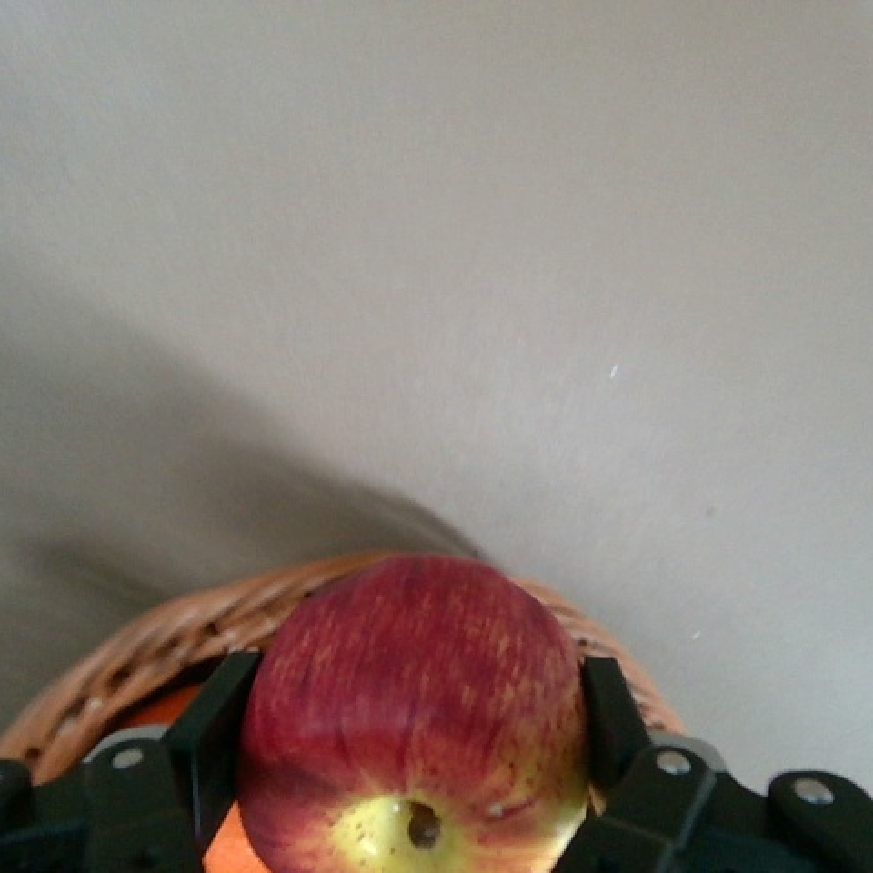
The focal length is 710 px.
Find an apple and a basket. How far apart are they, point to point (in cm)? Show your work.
Apple: at (415, 737), depth ≈ 11.5 cm
Basket: at (190, 632), depth ≈ 19.1 cm
Difference across the image ≈ 6.7 cm
Depth difference = 19.1 - 11.5 = 7.6 cm
Distance = √(difference across the image² + depth difference²) = √(6.7² + 7.6²) = 10.1 cm
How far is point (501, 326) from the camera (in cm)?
26.6
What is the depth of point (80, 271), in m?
0.222
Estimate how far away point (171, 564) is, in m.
0.250
